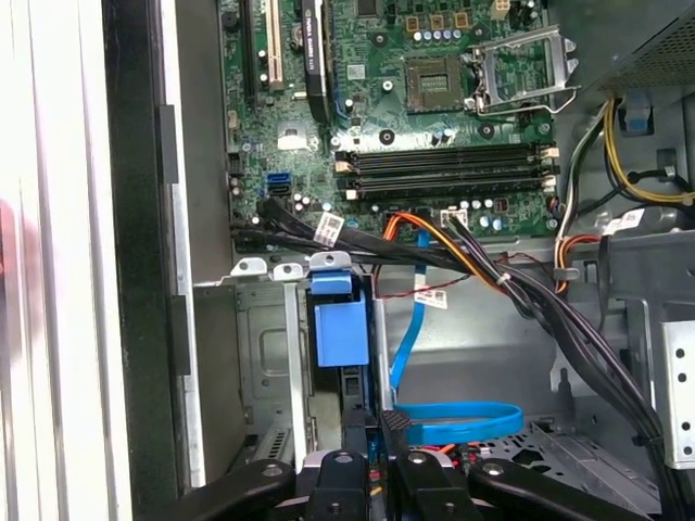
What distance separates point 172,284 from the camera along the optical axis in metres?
0.169

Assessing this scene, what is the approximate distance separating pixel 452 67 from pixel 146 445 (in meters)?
0.311

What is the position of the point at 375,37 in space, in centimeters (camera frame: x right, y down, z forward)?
(2.3, -17.3, 32.4)

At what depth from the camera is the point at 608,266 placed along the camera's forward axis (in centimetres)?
25.2

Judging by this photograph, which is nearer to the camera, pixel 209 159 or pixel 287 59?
pixel 209 159

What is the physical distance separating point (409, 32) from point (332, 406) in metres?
0.278

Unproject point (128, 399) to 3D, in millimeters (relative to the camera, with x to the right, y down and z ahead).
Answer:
(-83, 51, 163)

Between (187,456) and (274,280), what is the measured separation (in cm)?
7.7

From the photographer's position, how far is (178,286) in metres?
0.170

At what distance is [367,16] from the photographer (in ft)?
1.063

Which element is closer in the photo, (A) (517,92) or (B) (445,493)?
(B) (445,493)

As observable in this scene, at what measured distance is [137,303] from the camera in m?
0.164

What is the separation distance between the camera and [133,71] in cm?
16.6

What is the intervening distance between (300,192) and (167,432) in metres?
0.199

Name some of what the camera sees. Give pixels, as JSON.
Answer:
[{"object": "flat blue wire", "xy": [467, 430]}]

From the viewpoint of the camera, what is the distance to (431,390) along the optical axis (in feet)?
1.103

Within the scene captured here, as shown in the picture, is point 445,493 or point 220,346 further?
point 220,346

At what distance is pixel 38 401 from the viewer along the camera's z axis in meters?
0.340
